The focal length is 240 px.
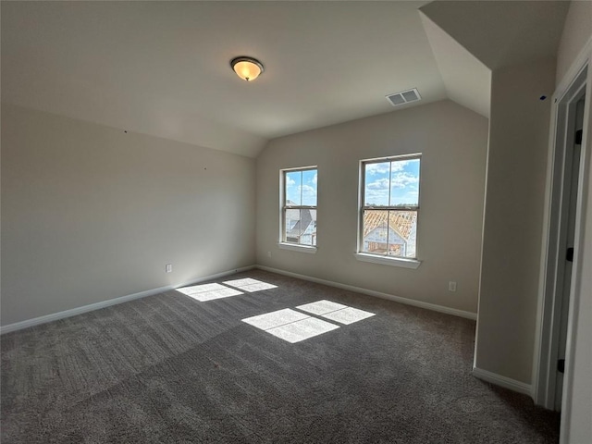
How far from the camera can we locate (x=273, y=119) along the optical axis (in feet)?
12.4

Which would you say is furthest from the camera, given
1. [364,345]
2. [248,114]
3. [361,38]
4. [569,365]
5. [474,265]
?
[248,114]

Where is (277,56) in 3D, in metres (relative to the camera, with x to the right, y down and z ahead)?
(-0.16, -1.48, 2.18)

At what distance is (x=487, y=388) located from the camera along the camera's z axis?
6.00 ft

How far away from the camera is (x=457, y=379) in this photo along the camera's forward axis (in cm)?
191

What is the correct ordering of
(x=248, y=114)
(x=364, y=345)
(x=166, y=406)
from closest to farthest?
(x=166, y=406), (x=364, y=345), (x=248, y=114)

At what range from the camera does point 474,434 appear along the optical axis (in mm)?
1453

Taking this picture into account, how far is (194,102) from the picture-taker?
3.12 metres

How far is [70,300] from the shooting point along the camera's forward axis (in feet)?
9.80

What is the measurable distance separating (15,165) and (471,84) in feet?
15.3

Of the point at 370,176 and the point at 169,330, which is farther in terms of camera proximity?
the point at 370,176

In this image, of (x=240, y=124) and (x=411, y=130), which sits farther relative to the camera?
(x=240, y=124)

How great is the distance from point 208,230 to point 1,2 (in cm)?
325

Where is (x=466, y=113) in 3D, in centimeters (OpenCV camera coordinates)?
(201, -128, 287)

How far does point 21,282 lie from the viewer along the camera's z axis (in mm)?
2658

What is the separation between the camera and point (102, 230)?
3.21m

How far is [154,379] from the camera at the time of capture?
1888 millimetres

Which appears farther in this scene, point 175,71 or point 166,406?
point 175,71

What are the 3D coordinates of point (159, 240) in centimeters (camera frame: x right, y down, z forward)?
(-211, 28, 378)

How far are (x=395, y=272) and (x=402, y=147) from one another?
1735 mm

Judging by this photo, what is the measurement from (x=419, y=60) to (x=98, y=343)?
4.04 m

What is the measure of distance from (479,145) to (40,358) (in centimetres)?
485

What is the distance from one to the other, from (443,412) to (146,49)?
3576mm
